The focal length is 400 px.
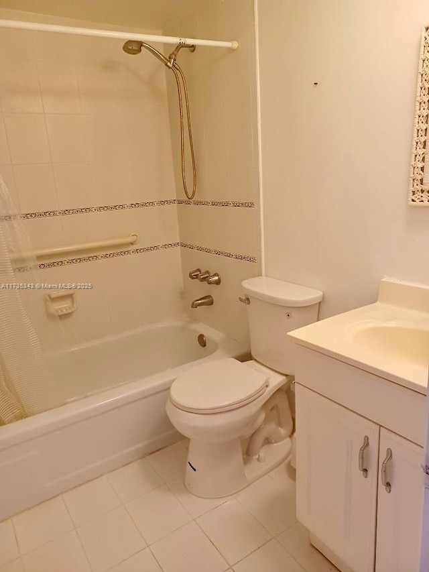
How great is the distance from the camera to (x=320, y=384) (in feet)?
3.88

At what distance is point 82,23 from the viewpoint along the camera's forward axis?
2141 mm

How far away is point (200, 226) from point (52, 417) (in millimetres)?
1294

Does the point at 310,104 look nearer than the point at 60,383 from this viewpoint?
Yes

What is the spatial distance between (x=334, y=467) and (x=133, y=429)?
3.41 ft

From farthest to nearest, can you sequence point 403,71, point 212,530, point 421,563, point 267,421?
point 267,421 → point 212,530 → point 403,71 → point 421,563

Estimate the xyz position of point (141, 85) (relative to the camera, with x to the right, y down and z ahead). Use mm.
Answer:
(-426, -1164, 2348)

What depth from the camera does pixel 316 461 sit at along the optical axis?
49.3 inches

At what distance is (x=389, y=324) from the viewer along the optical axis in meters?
1.27

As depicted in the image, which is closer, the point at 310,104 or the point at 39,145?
the point at 310,104

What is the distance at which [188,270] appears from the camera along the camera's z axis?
2648mm

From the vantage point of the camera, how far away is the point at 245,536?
4.90 feet

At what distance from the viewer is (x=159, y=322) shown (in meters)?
2.65

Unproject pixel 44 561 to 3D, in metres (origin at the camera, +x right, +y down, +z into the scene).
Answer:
(-0.61, 0.99, 1.45)

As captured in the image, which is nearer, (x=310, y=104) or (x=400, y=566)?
(x=400, y=566)

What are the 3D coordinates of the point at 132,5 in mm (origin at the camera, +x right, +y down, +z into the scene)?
(-405, -1382, 1993)

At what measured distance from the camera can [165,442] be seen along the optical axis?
2.02 metres

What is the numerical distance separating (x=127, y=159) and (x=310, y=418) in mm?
1807

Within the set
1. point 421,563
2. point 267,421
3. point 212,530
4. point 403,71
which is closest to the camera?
point 421,563

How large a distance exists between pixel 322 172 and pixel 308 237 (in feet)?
0.89

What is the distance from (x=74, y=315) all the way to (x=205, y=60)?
1.56 meters

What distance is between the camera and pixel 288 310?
1.67 meters

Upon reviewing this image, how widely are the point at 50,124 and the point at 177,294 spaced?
49.5 inches
